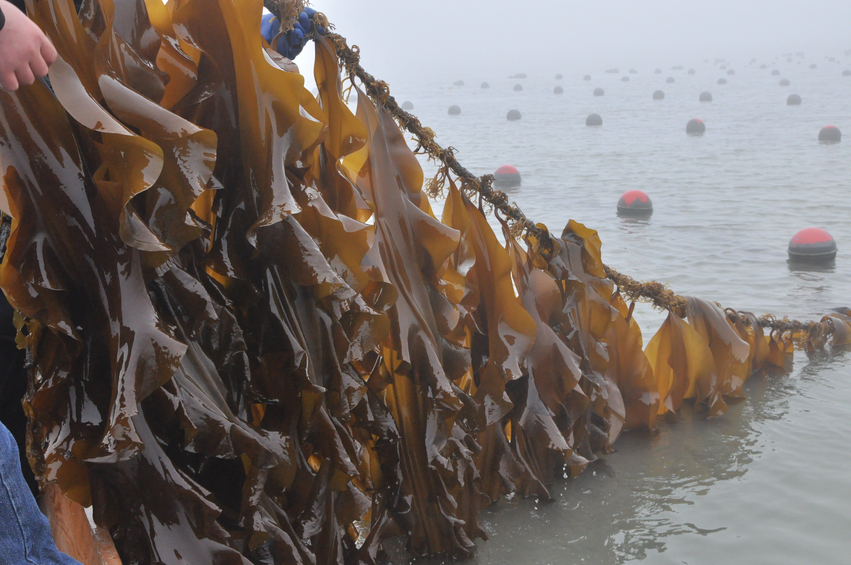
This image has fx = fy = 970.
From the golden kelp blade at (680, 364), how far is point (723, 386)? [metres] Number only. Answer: 0.20
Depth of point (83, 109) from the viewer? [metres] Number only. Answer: 2.06
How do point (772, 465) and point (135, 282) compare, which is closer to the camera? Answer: point (135, 282)
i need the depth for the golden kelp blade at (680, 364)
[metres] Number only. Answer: 3.47
